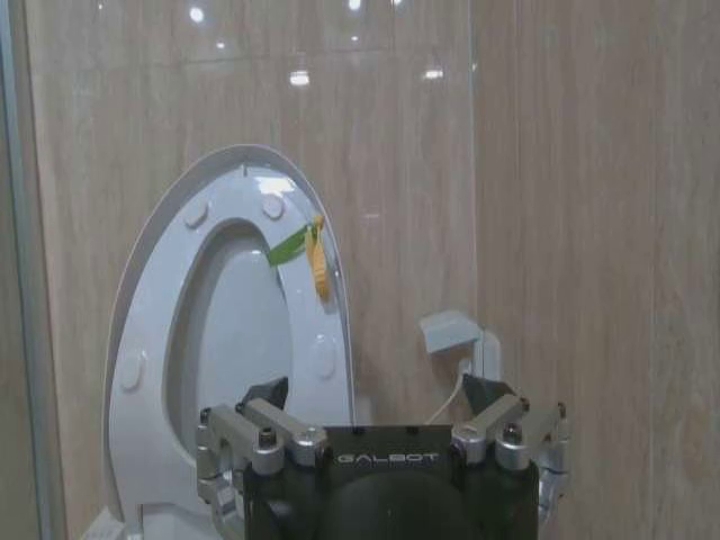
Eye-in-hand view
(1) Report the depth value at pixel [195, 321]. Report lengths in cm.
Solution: Roughly 60.2 centimetres from the viewpoint.
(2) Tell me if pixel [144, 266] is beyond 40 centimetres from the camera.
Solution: yes
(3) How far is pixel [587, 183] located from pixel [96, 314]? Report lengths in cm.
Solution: I'd say 107.7 centimetres.
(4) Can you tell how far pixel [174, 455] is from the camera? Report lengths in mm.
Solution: About 533 millimetres from the camera.
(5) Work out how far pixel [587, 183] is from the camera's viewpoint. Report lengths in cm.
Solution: Pixel [587, 183] sits about 48.5 centimetres away.
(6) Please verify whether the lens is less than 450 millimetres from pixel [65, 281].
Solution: no
